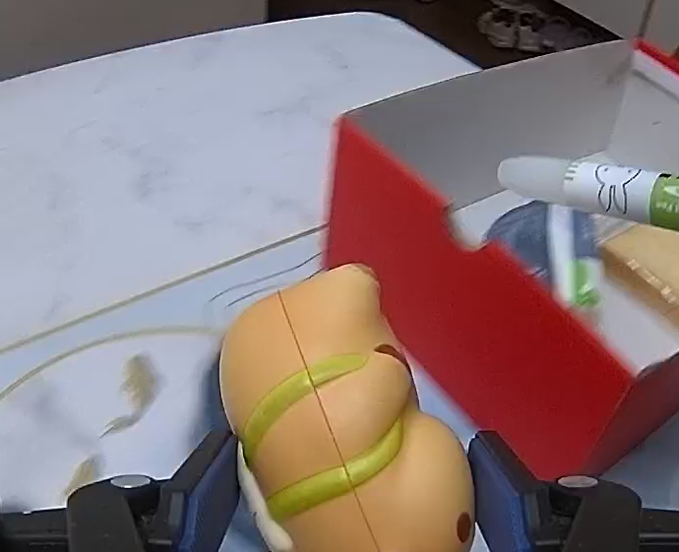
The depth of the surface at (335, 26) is 70.9 cm.
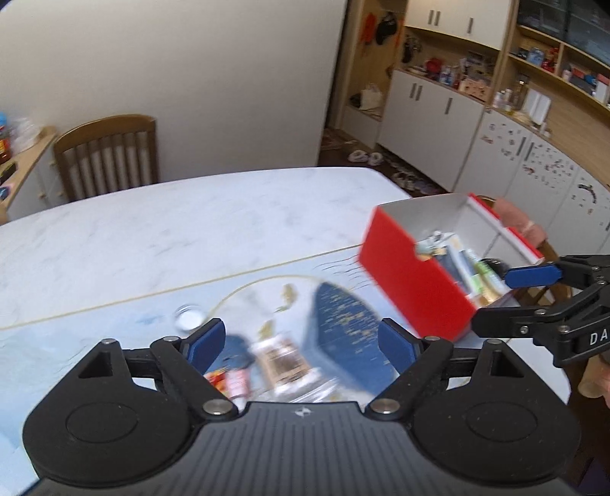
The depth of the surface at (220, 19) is 82.3 cm.
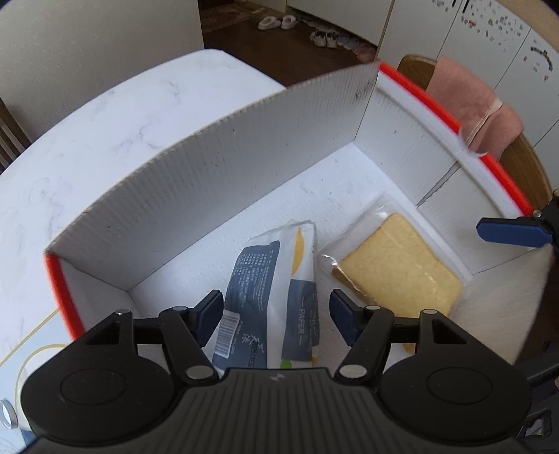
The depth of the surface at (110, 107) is 29.5 cm.
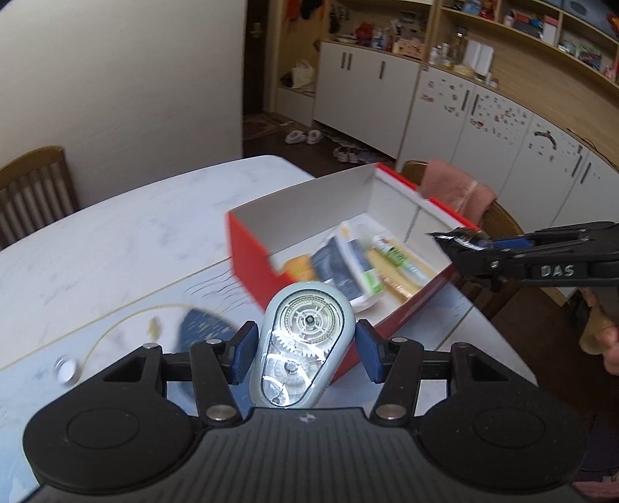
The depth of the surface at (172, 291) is 37.4 cm.
